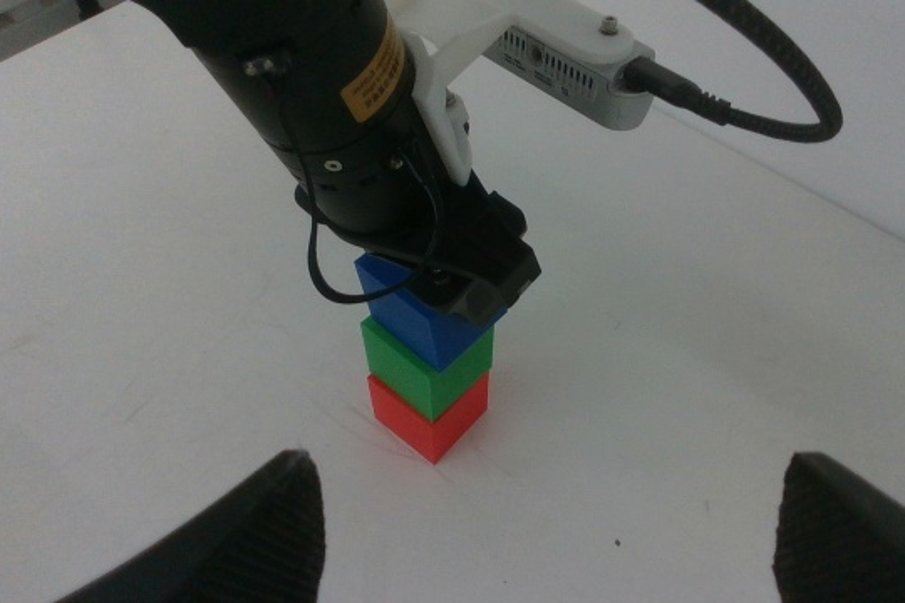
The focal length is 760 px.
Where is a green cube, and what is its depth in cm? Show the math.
Position in the image: (431, 391)
Edges: (369, 367), (479, 376)
Size in the image = sqrt((479 - 369)^2 + (376 - 367)^2) = 110 px
Physical size ≈ 6.1 cm
Distance = focal length * physical size / size in the image = 760 * 6.1 / 110 = 42.1 cm
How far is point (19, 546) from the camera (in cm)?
41.9
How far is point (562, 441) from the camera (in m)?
0.478
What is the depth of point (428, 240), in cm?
28.7
